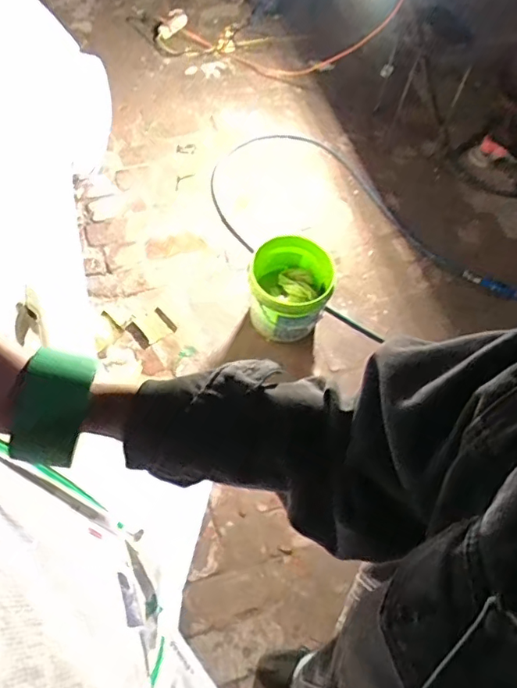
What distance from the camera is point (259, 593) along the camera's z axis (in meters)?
1.340

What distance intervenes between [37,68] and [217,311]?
877 mm

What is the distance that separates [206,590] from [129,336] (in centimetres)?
74.7

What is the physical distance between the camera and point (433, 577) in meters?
0.251

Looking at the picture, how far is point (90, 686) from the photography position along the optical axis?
53.4cm

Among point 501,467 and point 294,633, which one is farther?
point 294,633

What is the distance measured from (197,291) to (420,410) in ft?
4.401

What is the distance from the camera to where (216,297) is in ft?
5.278

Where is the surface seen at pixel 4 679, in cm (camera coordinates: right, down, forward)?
(-20.1, 26.6, 41.5)

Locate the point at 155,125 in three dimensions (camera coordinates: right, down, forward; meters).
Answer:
(-0.357, -0.753, 1.808)

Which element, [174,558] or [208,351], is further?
[208,351]

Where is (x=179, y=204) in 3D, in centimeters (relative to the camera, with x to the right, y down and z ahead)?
(-28.0, -49.3, 185.3)

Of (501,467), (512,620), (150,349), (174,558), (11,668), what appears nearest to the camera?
(512,620)

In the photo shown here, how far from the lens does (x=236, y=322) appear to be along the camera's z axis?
159.5cm

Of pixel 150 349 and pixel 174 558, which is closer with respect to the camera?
pixel 174 558

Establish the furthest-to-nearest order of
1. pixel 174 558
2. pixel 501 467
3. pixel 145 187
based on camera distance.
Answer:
pixel 145 187 → pixel 174 558 → pixel 501 467

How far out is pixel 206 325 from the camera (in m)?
1.606

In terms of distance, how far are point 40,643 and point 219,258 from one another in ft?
4.302

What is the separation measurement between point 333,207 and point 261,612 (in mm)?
1307

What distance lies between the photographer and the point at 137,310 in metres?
1.605

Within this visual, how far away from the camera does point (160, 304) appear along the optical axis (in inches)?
63.21

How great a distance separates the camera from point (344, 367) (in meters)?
1.645

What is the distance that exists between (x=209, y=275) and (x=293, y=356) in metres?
0.358
